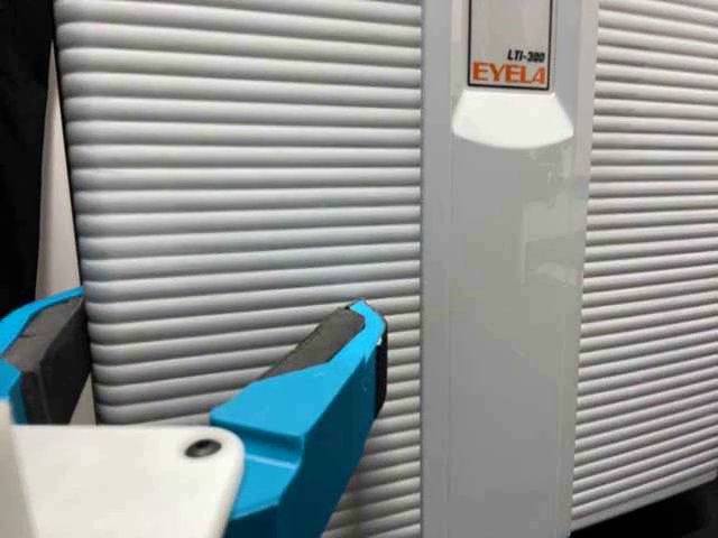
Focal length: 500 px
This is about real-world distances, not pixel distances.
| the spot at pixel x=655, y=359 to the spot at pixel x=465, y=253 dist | 0.129 metres. |
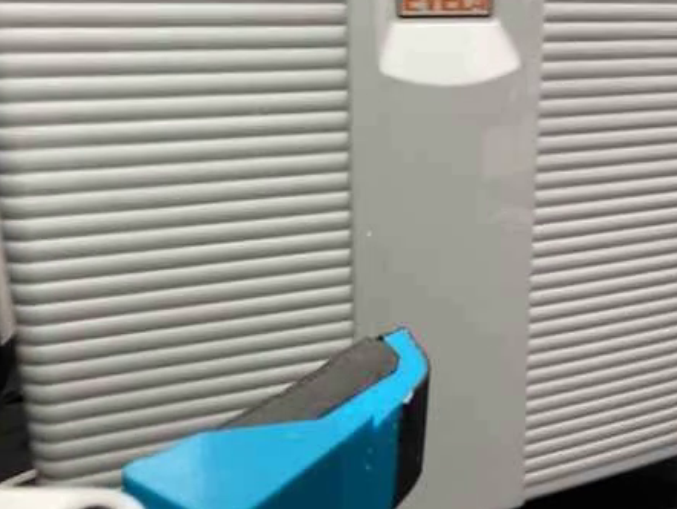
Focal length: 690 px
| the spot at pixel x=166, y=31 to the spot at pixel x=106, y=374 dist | 0.122 metres. |
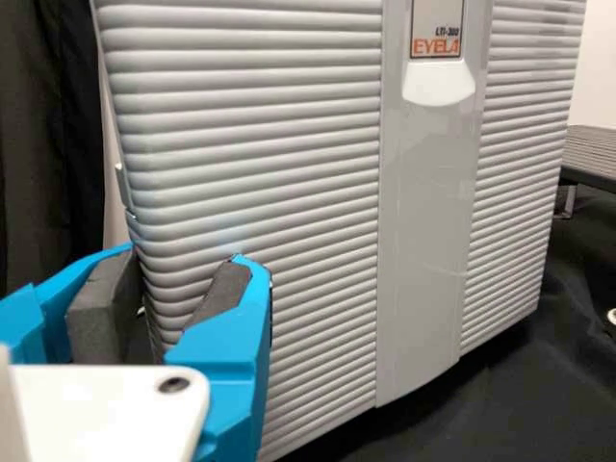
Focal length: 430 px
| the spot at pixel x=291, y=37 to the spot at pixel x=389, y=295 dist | 0.120 metres. |
